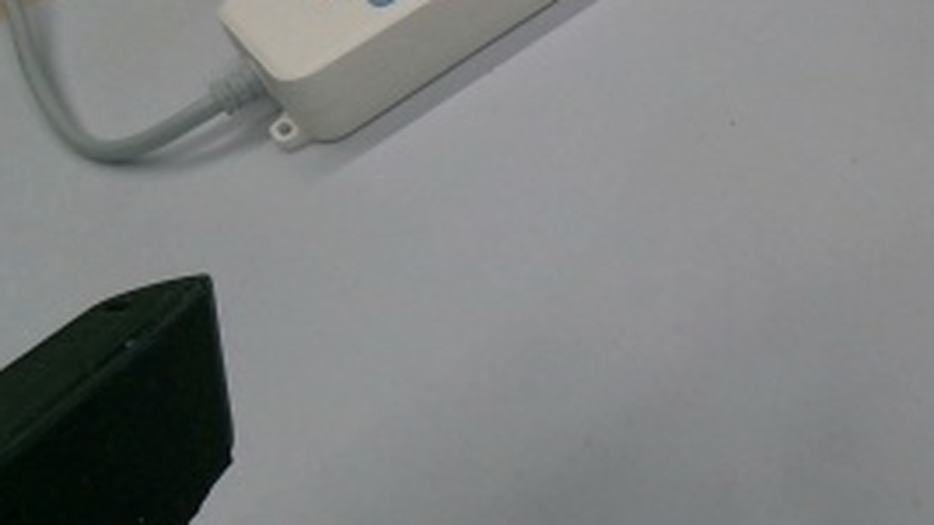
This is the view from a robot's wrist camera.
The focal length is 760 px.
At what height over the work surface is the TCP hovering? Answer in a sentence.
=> The tips are 7.1 cm up.
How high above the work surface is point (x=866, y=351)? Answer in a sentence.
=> Its height is 0.0 cm.
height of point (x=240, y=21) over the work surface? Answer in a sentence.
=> It's 2.9 cm up.
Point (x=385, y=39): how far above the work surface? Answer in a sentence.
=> Its height is 2.6 cm.
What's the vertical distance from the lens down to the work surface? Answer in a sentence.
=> It's 16.4 cm up.
